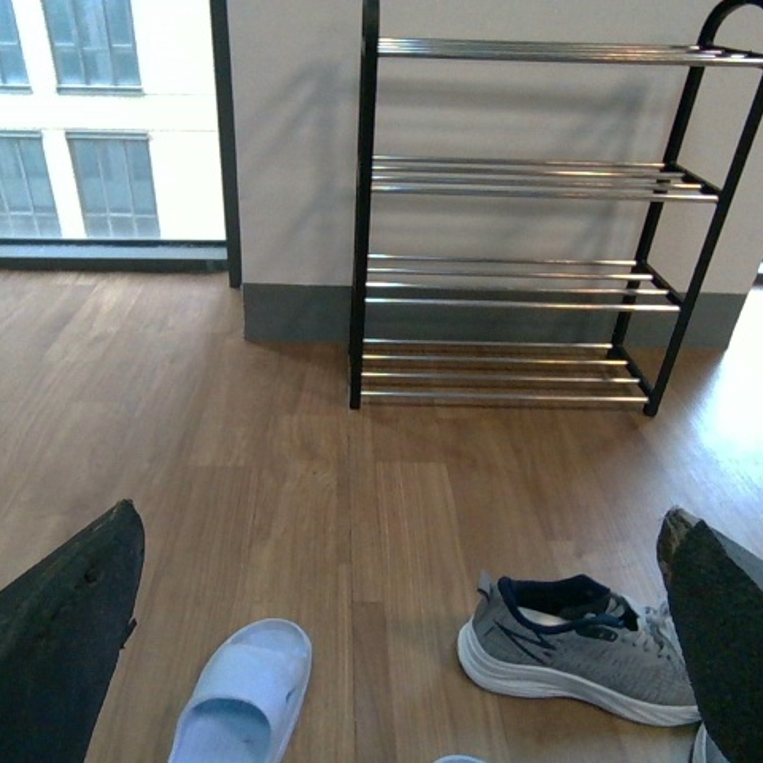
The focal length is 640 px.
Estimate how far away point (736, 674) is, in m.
0.081
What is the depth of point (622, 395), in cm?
103.2
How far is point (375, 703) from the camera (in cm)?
60.4
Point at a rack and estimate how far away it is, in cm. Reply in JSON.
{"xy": [404, 369], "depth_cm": 109.3}
